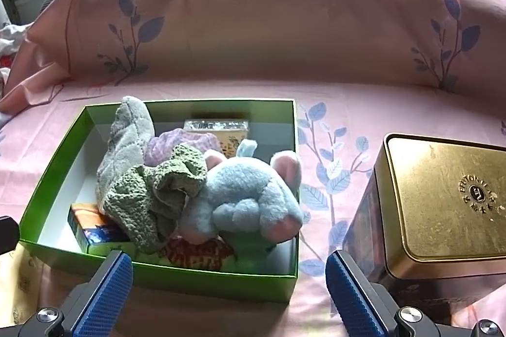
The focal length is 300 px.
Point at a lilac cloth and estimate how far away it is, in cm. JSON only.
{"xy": [160, 146], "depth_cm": 30.0}
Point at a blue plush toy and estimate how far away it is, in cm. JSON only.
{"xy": [247, 195], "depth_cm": 22.1}
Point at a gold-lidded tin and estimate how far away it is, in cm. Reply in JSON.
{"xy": [447, 219], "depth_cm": 13.8}
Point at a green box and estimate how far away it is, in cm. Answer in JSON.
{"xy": [68, 181], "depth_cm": 33.7}
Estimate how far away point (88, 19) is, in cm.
50.3
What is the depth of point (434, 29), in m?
0.393
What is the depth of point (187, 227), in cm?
22.6
